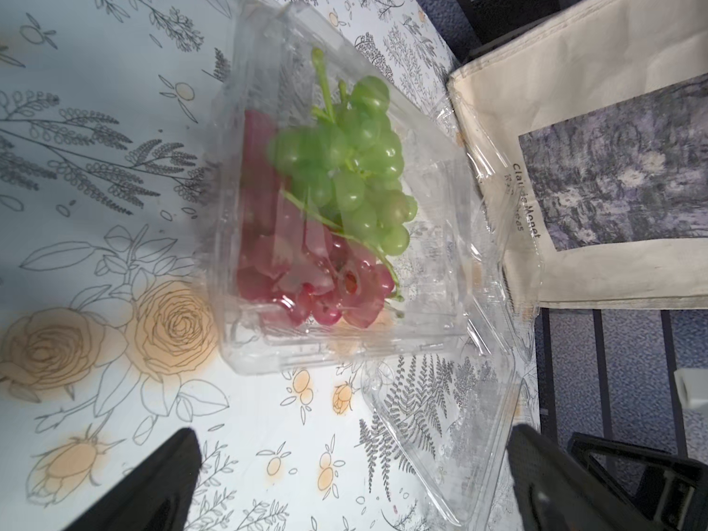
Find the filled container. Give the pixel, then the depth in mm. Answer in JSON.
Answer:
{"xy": [256, 355], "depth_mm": 168}

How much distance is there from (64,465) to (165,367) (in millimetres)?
41

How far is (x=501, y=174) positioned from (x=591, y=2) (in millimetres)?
174

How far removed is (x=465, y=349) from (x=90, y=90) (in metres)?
0.37

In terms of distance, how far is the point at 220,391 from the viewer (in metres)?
0.15

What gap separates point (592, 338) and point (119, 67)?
74.8 centimetres

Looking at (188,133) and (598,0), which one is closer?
(188,133)

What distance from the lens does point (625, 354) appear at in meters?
0.57

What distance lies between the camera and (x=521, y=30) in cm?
39.7

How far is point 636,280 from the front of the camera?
411mm

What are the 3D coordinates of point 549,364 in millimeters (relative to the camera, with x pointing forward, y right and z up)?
(639, 385, -182)

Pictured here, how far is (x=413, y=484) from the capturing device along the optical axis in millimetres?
271

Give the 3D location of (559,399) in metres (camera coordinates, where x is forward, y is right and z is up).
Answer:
(0.624, 0.396, -0.240)

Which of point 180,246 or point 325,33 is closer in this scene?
point 180,246

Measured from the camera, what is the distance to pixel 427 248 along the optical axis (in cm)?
31.9

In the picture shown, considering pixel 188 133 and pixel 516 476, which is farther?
pixel 188 133

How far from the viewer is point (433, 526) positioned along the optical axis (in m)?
0.29

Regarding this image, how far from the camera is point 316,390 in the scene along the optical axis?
19.9 centimetres
